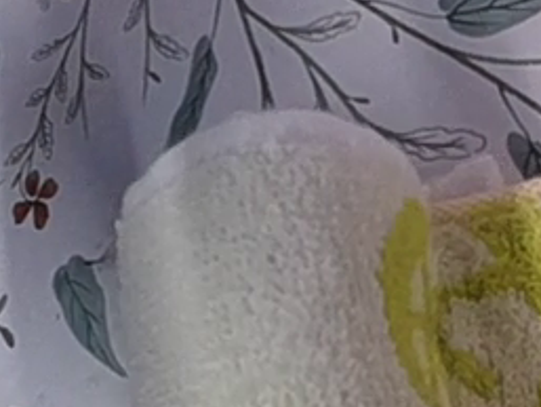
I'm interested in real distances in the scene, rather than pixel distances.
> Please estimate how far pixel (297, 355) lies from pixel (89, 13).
5.3 in or so.
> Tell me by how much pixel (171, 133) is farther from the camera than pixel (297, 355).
That's about 3.1 in.
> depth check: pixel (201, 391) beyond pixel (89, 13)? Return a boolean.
False
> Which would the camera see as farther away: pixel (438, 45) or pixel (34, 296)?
The more distant is pixel (34, 296).
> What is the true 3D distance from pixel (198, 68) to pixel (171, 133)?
About 0.6 in, straight-line.
